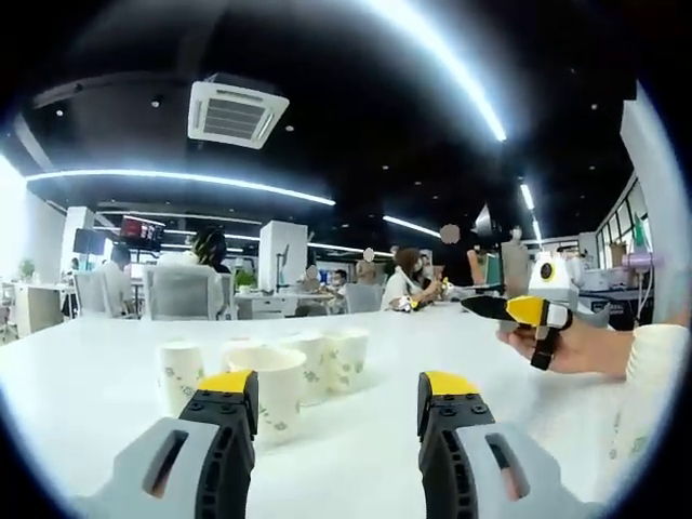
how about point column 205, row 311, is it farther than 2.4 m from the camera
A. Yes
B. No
B
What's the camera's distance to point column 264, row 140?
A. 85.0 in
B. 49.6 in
A
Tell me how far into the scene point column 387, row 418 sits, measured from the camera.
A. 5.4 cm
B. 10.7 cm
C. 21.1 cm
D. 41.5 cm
C
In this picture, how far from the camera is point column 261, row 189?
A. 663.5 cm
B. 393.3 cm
B
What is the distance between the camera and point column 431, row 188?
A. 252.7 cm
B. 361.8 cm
B
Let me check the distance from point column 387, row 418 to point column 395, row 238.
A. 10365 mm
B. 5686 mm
B
